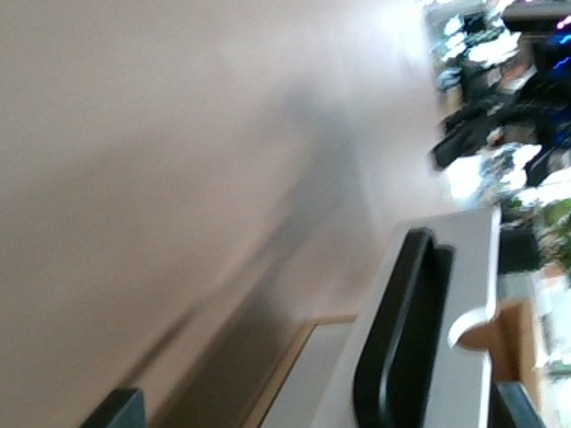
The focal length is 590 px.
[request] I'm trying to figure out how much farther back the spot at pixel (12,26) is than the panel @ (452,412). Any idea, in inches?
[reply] 2.1 in
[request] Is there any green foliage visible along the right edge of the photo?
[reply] Yes, there is some green foliage at the right edge.
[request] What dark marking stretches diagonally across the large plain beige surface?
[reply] A soft, blurry shadow
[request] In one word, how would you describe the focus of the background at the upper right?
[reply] Blurry
